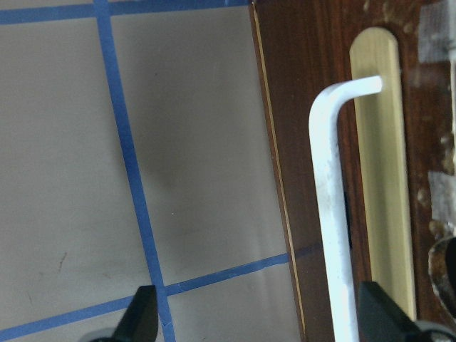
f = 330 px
Is the tool tip closer to the brass-coloured plate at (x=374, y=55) or the white bent handle?
Answer:
The white bent handle
